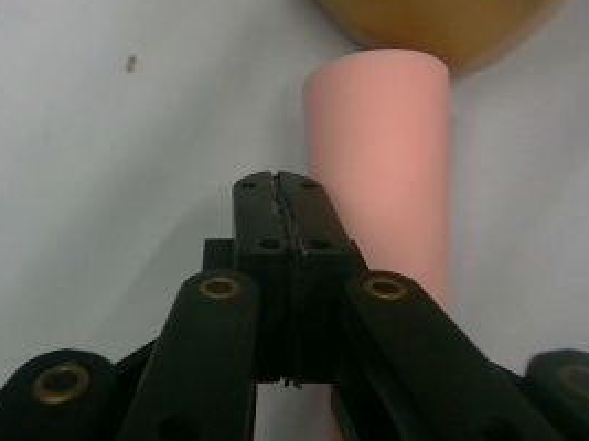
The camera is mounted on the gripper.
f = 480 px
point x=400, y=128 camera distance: 3.7 inches
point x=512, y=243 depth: 4.7 inches
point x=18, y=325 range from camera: 4.6 inches
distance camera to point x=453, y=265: 4.7 inches
